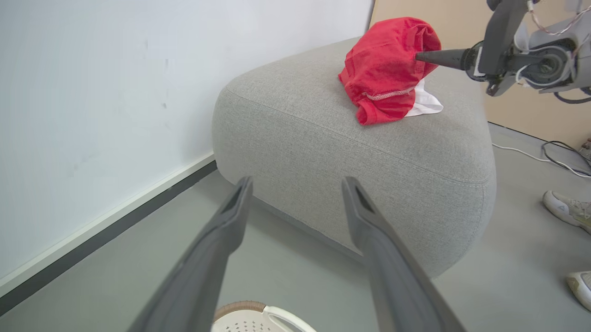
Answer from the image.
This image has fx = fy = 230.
Operator: how long the garment @ (380, 76) is?
A: 17.7 cm
B: 10.0 cm
Robot: A
Operator: How about the garment @ (380, 76), does it exceed 8 cm across?
A: Yes
B: No
Robot: A
